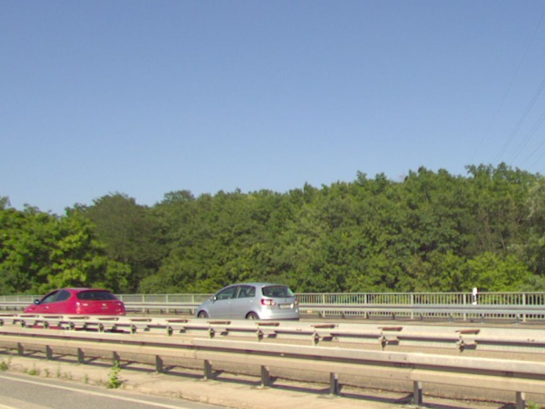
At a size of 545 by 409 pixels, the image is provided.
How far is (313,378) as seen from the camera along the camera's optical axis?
967 centimetres

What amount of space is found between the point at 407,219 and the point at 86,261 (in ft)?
91.2

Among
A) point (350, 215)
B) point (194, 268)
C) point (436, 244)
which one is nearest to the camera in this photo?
point (436, 244)

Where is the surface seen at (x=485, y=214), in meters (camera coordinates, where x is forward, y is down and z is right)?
(64.26, 0.82, 20.51)

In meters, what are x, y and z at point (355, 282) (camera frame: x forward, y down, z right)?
(47.10, 5.23, 5.83)

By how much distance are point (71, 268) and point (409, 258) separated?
1196 inches

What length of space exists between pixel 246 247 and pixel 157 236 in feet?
43.9

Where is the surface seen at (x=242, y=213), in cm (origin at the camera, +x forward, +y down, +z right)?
(6960, 93, -274)

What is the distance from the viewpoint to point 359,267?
158ft

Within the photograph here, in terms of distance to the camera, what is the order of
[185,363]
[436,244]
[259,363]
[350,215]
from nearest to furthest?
[259,363], [185,363], [436,244], [350,215]

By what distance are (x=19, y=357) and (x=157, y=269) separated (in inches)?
2374

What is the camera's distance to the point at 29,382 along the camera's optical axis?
40.1 feet

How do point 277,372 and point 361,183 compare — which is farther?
point 361,183

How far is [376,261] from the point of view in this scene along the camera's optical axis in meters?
49.2

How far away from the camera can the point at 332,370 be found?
8.04m

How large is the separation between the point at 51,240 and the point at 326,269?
2537 centimetres

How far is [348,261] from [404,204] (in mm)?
8220

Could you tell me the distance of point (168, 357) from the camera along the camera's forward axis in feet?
34.9

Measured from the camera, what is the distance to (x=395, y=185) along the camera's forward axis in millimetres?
64894

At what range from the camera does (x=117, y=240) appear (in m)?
74.5

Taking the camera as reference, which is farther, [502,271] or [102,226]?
[102,226]

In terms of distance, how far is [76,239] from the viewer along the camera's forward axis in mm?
59983

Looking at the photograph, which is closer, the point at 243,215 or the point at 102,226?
the point at 243,215
